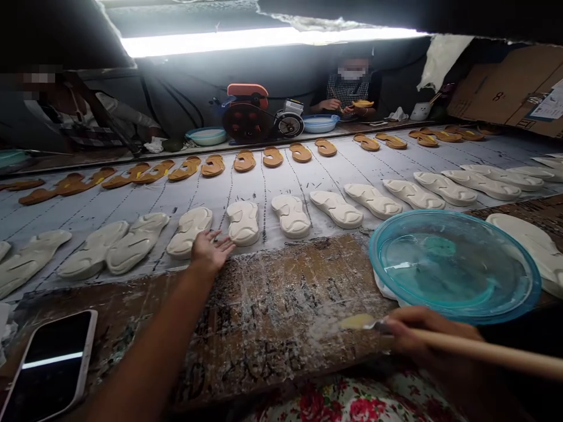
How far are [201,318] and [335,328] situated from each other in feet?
0.737

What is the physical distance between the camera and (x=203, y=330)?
1.037ft

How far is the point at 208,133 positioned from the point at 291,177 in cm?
69.6

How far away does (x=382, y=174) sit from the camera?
2.276ft

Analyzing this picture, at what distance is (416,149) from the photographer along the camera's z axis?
847 millimetres

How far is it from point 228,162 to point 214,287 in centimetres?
73.4

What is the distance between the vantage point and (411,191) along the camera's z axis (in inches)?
21.53

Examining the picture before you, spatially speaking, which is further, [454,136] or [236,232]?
[454,136]

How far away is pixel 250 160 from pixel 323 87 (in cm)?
81.3

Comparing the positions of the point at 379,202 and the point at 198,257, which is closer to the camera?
the point at 198,257

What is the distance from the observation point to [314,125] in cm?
105.2

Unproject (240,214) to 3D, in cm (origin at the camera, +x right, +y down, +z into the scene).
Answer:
(-11.6, 1.3, 55.4)

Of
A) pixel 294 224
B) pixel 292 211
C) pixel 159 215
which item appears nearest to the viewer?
pixel 294 224

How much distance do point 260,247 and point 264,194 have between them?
272 millimetres

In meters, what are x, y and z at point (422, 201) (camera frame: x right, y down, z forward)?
(0.405, -0.038, 0.500)

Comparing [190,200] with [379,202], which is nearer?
[379,202]

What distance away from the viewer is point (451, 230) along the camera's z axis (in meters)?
0.337

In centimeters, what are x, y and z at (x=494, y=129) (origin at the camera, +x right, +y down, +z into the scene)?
(114.3, -58.3, 90.1)

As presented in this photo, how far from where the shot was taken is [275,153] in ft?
3.117

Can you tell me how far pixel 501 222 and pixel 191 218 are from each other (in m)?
0.799

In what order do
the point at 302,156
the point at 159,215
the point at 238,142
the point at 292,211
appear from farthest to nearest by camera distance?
1. the point at 238,142
2. the point at 302,156
3. the point at 159,215
4. the point at 292,211

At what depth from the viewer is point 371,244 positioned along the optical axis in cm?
31.1

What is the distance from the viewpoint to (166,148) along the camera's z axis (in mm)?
1064
